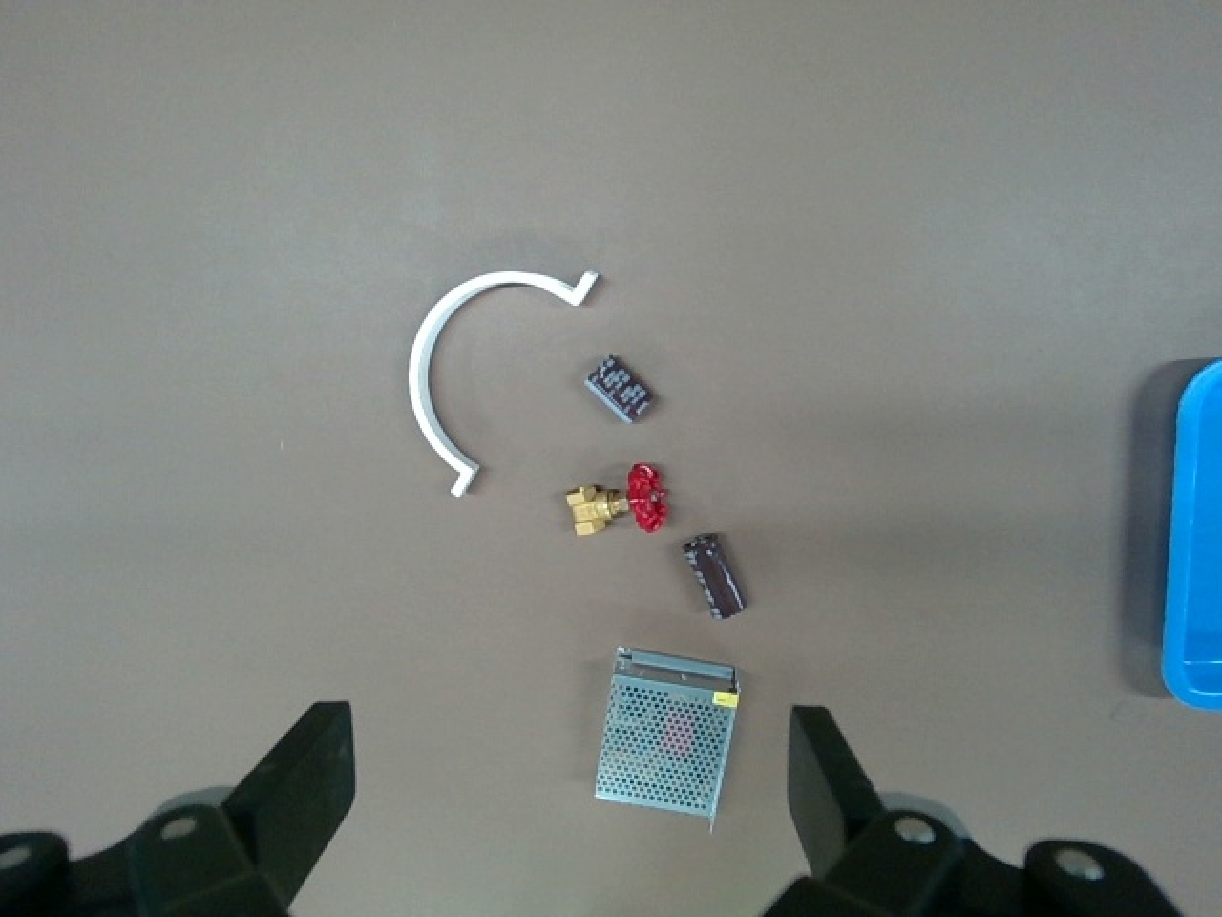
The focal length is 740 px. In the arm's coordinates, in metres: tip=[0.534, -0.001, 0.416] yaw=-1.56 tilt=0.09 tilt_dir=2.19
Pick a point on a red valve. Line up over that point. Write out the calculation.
Red valve: pixel (646, 497)
Going straight down, the gripper lands at: (641, 477)
Offset right in the image ≈ 0.003 m
Offset up in the image ≈ -0.014 m
Image right, in the arm's axes = (cos(yaw), sin(yaw)) = (cos(-1.56), sin(-1.56)) = (0.011, -1.000)
Image up, in the arm's axes = (-sin(yaw), cos(yaw)) = (1.000, 0.011)
Move = offset right · image right + offset up · image up = 0.003 · (0.011, -1.000) + (-0.014) · (1.000, 0.011) = (-0.014, -0.003) m
Goal = tip + move = (0.534, -0.001) + (-0.014, -0.003) = (0.520, -0.004) m
Length of the move = √((-0.014)² + (-0.003)²) = 0.014 m
Lined up before moving (within 0.02 m)? 0.014 < 0.02, so yes
